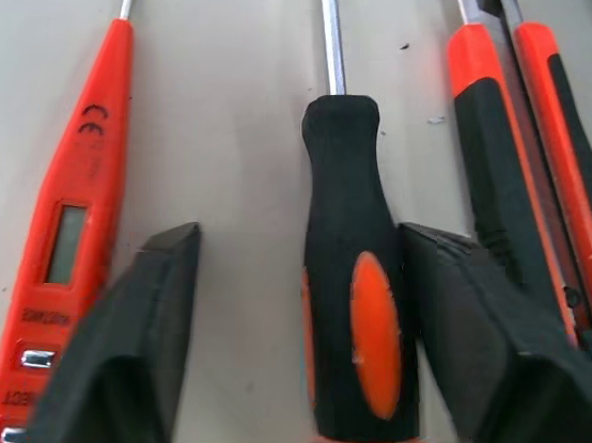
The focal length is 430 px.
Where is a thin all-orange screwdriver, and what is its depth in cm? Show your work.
Pixel: (60, 251)
Opposite edges: (33, 214), (114, 236)
Apparent span = √((114 - 33)² + (236 - 214)²) = 84 px
Real span ≈ 1.7 cm
Distance from the camera = focal length · real span / apparent span = 430 · 1.7 / 84 = 8.7 cm
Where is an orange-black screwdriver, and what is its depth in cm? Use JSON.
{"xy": [353, 310], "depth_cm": 8.4}
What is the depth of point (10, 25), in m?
0.11
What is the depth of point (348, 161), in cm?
9.5
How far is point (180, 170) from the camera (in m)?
0.10
